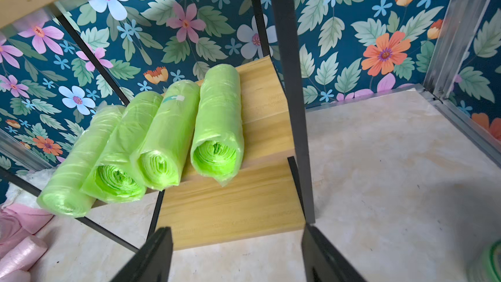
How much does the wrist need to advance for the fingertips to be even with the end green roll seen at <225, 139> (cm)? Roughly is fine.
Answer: 7cm more.
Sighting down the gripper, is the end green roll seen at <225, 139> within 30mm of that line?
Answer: yes
